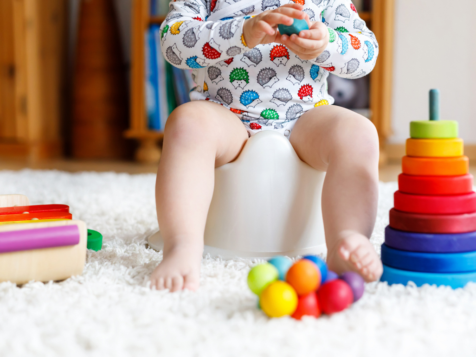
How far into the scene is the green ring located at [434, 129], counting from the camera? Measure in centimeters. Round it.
89 centimeters

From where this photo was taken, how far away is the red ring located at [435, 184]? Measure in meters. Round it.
0.88 meters

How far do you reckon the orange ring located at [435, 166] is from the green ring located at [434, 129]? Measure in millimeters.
44 millimeters

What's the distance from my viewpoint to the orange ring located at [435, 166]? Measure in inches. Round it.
35 inches

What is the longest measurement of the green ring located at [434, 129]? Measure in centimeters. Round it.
6 centimeters

